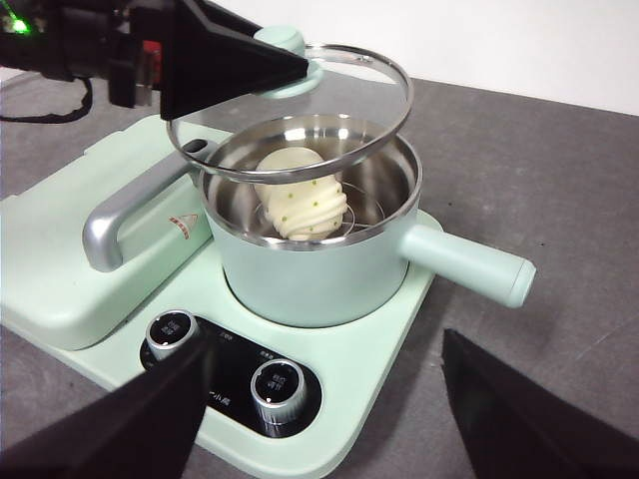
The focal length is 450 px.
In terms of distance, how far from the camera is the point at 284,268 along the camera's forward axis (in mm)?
281

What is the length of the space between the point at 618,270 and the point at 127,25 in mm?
446

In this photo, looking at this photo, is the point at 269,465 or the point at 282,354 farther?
the point at 282,354

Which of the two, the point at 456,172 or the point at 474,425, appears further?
the point at 456,172

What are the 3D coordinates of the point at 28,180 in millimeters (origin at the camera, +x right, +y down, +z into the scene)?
(-373, -72, 564)

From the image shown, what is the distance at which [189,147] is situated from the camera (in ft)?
1.204

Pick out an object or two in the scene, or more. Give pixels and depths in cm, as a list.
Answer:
- ribbed bun (305, 208): 31.9 cm

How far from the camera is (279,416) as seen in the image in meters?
0.266

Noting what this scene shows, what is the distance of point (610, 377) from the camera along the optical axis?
1.140 ft

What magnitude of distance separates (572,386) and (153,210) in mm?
352

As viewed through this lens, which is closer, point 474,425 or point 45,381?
point 474,425

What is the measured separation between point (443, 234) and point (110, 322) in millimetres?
239

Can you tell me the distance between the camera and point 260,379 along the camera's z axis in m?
0.274

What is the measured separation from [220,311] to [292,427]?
0.107 m

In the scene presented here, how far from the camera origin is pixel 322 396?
0.934ft

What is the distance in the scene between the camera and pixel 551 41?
62.2 centimetres

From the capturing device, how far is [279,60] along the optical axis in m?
0.276

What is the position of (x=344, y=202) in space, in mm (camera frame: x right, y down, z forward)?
(13, -26, 330)
